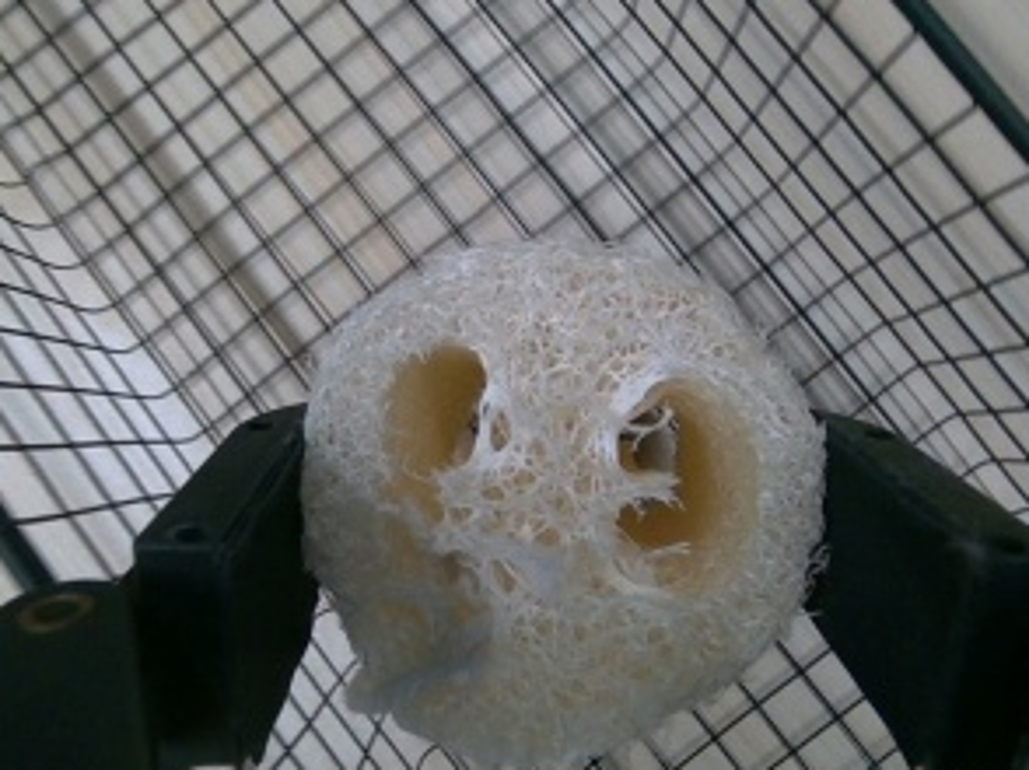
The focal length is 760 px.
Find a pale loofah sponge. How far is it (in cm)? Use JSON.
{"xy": [561, 470], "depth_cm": 7.9}
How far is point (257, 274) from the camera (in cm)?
18.5
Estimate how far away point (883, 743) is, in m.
0.17
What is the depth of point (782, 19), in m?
0.18
